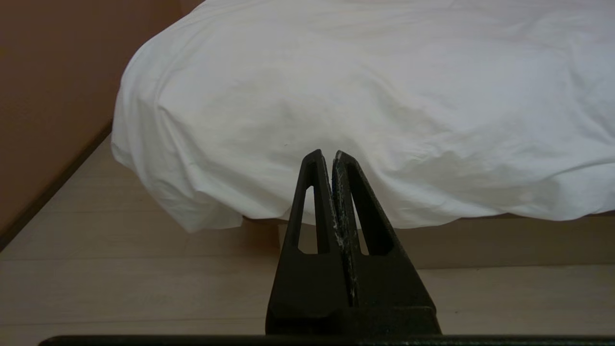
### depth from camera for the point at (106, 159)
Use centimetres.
133.2 centimetres

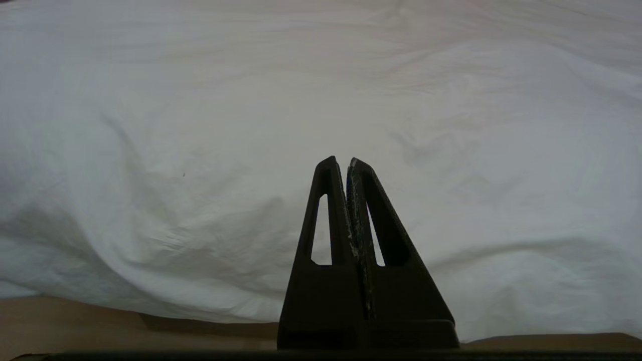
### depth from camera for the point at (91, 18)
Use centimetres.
46.4 centimetres

